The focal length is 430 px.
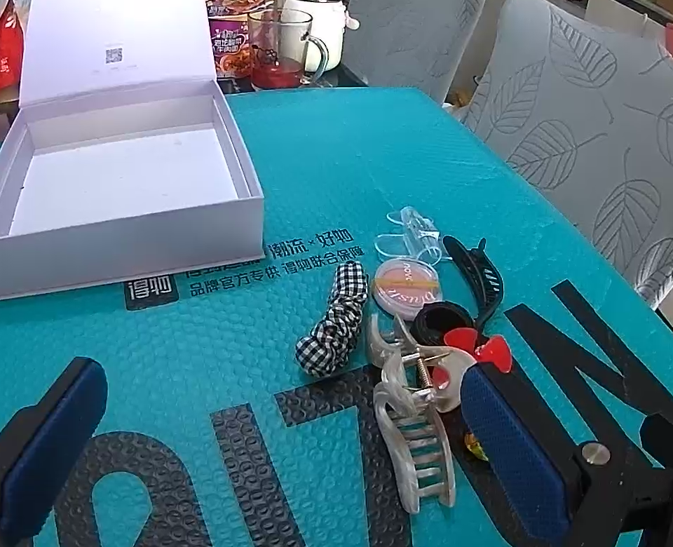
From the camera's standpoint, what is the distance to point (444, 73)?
0.74m

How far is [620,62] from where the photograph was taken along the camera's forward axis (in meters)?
0.45

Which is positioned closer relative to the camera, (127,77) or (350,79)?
(127,77)

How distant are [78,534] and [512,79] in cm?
68.6

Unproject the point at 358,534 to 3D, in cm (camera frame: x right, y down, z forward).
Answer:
(1.6, 13.7, 19.6)

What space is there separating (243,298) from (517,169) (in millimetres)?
448

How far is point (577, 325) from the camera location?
31.2 centimetres

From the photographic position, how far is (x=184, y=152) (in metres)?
0.40

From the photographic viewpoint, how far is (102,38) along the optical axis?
14.60 inches

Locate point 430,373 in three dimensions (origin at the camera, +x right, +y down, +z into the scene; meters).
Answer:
(0.050, 0.053, 0.220)

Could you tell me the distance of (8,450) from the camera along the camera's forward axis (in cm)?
6.0

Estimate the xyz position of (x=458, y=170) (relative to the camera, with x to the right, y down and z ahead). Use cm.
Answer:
(13.2, -10.8, 44.0)

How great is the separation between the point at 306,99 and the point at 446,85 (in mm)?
384

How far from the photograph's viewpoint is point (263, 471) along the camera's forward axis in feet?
0.70

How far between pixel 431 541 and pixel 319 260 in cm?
21.4

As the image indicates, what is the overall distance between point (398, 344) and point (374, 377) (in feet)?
0.09

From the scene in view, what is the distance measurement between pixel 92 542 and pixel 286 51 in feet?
1.77

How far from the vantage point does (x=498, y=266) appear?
351 millimetres

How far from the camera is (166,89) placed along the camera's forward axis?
1.305 ft

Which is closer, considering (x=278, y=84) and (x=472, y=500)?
(x=472, y=500)

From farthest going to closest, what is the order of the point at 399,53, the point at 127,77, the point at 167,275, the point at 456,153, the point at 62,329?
the point at 399,53
the point at 456,153
the point at 127,77
the point at 167,275
the point at 62,329

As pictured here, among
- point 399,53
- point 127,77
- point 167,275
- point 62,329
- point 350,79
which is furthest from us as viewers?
point 399,53

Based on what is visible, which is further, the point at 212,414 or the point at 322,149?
the point at 322,149
